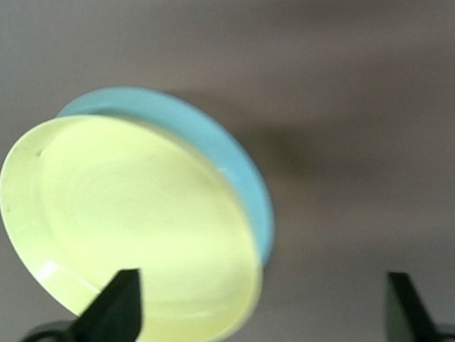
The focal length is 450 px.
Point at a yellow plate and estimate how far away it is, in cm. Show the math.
Pixel: (103, 194)
Opposite edges: (2, 168), (259, 286)
Size in the image = √((259 − 2)² + (286 − 168)²) = 283 px
Real size ≈ 17.7 cm
Depth = focal length × real size / size in the image = 450 × 17.7 / 283 = 28.1 cm
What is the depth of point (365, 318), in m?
0.328
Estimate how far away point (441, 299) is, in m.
0.305
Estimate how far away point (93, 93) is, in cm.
30.3
